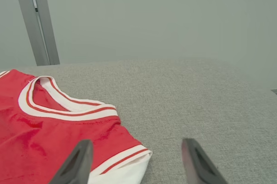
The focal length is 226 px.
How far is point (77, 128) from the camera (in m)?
0.236
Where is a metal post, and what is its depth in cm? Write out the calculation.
Position in the image: (33, 14)
Edge pixels: (22, 16), (49, 10)
Span in the image = √((49 − 22)² + (16 − 10)²) = 28 px
Real span ≈ 7.0 cm
Depth = focal length × real span ÷ span in the image = 226 × 7.0 ÷ 28 = 56.5 cm
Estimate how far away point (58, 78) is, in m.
0.351
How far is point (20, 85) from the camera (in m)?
0.310
